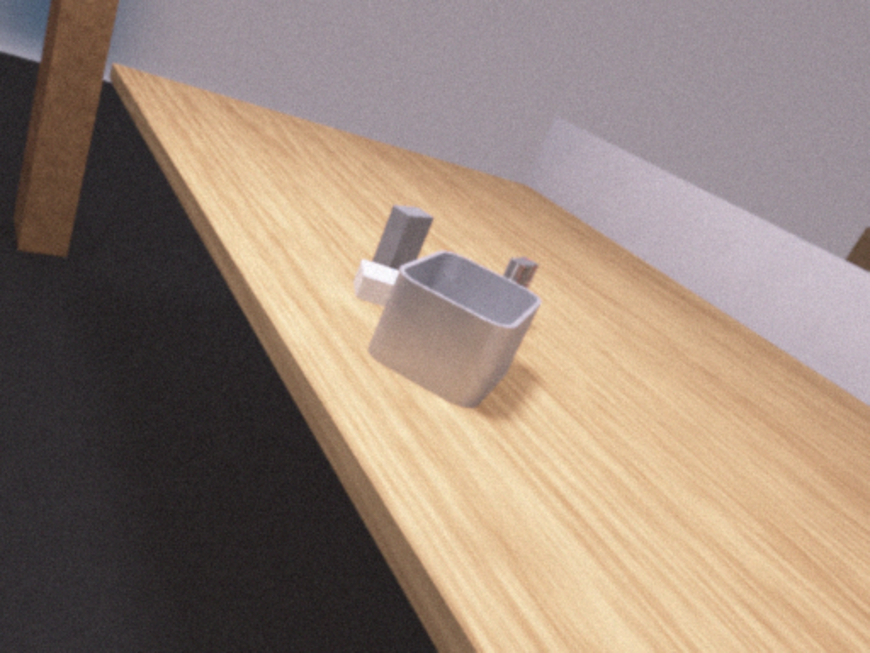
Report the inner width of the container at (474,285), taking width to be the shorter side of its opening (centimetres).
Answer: 10
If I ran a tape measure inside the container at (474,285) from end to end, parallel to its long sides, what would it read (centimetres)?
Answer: 13
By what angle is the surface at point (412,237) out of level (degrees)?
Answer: 89
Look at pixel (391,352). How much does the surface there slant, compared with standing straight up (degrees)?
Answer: 0
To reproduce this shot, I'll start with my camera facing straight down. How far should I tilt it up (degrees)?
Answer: 69
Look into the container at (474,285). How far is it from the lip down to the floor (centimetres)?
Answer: 8
